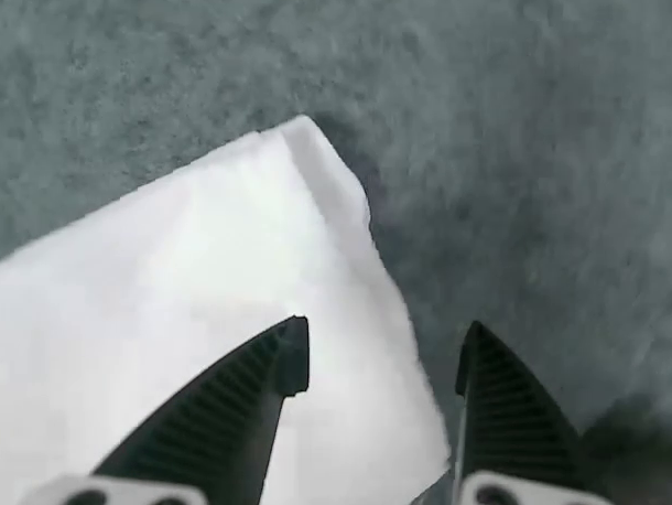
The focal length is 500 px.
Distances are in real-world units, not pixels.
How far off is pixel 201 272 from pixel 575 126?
16.9cm

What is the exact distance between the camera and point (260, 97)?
19.3cm

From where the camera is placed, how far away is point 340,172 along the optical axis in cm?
19.8

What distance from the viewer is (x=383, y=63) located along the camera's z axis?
20.1 centimetres

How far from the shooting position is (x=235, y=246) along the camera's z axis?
192 mm

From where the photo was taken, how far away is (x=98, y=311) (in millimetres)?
184

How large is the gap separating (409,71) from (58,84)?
0.132 metres

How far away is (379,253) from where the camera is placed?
0.658 feet

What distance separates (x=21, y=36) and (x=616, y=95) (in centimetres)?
24.0

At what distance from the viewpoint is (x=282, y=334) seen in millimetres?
124

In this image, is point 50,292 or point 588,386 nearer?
point 50,292

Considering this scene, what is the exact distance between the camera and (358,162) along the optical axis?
0.199 m

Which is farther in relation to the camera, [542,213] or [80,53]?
[542,213]

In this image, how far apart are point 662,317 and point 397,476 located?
138 mm

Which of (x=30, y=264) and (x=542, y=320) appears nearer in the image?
(x=30, y=264)

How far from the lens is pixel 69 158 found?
182 millimetres

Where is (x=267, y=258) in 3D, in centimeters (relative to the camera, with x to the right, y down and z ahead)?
(-2.7, 0.2, 19.4)

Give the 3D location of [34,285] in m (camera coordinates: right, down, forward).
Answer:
(-0.108, 0.012, 0.180)

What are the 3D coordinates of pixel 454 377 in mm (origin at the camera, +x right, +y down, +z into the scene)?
(49, 52, 206)

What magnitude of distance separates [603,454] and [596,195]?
0.114 metres

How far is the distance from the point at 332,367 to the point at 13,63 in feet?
0.530
